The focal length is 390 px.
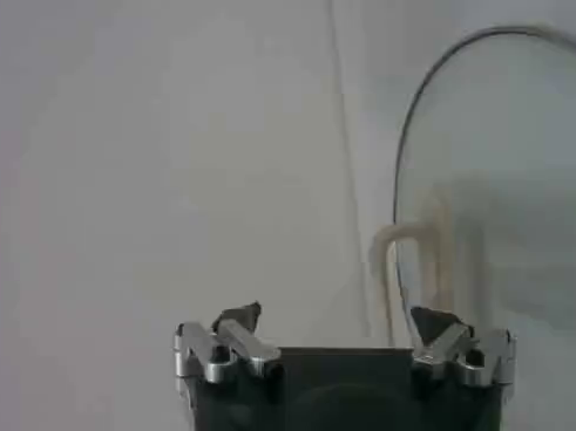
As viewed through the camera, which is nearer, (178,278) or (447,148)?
(447,148)

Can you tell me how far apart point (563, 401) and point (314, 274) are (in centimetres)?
39.9

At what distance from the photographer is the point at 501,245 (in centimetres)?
21.0

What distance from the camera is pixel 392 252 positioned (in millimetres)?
407

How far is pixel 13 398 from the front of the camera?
1.892 feet

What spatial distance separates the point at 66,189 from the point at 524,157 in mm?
570

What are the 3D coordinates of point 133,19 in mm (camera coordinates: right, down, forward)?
(-212, -271, 555)

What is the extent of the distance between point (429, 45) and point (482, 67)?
0.257 feet

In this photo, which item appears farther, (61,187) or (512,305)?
(61,187)

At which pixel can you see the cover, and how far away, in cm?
[556,199], 16.5 cm

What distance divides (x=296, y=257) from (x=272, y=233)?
0.158 ft

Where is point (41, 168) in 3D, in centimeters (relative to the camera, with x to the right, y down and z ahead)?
(-33.7, -6.5, 56.1)

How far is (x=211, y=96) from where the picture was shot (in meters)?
0.560

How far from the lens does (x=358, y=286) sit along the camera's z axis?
563 millimetres

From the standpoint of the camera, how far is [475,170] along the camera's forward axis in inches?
8.94

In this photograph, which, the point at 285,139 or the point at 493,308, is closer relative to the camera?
the point at 493,308

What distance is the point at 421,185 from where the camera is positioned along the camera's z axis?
305 mm

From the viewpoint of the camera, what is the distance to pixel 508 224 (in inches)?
7.91
